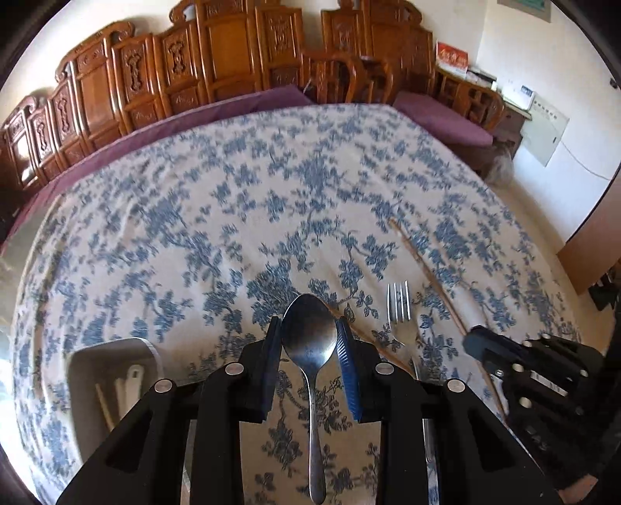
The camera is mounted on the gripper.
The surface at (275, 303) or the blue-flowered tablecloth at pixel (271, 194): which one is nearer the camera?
Weighing the surface at (275, 303) against the blue-flowered tablecloth at pixel (271, 194) for camera distance, the nearer is the surface at (275, 303).

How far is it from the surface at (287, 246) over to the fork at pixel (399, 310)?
A string stretched from the surface at (287, 246) to the fork at pixel (399, 310) would measure 135 mm.

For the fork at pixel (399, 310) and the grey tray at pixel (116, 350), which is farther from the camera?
Depth comparison of the fork at pixel (399, 310) and the grey tray at pixel (116, 350): the farther is the fork.

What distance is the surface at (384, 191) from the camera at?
In this image, the depth of the surface at (384, 191) is roughly 314 mm.

